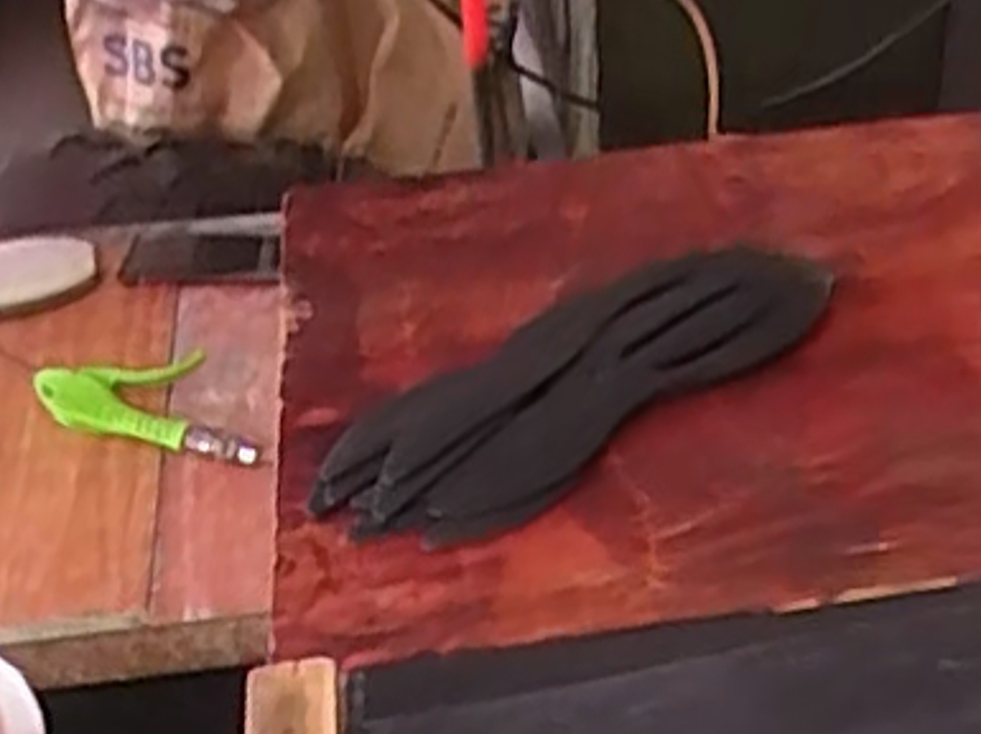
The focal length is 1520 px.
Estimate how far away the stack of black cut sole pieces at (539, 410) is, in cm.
73.8
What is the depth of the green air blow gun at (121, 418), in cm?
106.9
